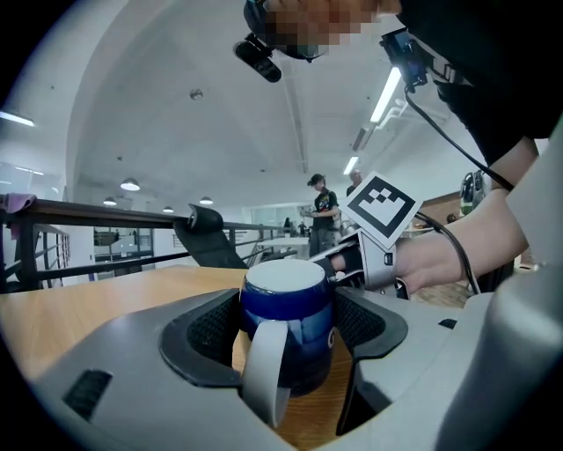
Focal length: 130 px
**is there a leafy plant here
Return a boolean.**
False

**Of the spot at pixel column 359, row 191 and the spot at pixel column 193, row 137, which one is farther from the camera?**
spot at pixel column 193, row 137

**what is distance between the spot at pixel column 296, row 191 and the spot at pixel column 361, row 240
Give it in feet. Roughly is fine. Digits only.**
18

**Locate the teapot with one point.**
Not in the image.

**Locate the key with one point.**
Not found.

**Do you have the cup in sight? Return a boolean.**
True

